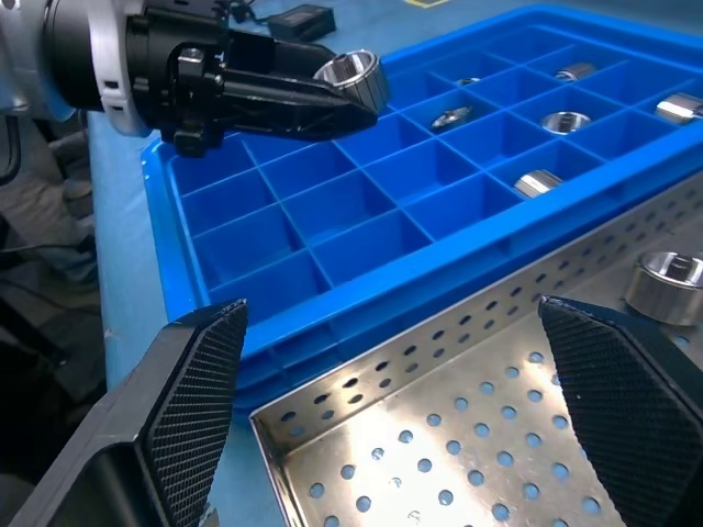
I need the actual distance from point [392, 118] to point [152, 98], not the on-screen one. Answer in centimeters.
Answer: 20.1 cm
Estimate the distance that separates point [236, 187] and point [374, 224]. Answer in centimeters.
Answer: 11.0 cm
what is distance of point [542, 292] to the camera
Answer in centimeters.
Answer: 22.1 cm
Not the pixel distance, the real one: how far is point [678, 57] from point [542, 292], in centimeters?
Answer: 22.9 cm
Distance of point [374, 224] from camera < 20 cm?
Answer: no
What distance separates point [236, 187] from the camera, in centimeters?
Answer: 30.0 cm
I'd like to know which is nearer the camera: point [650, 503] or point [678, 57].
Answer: point [650, 503]
